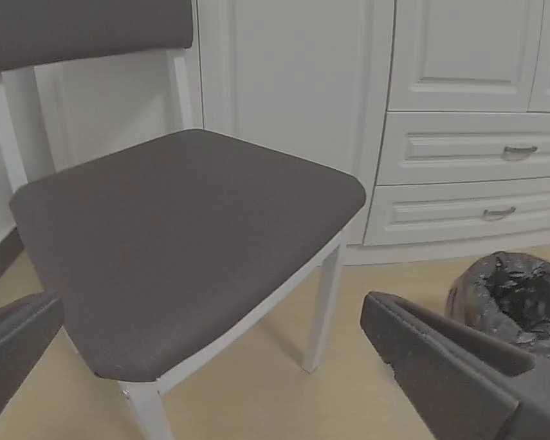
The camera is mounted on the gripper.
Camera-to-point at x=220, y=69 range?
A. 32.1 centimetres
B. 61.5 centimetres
B
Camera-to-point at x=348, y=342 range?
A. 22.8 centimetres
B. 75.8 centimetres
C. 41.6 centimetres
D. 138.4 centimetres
B
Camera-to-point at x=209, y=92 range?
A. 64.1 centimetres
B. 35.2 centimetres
A
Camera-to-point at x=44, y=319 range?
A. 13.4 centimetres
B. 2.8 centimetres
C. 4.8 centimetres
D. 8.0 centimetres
D
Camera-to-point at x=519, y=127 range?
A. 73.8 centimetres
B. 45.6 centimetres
A
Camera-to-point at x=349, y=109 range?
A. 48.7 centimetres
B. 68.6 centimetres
B
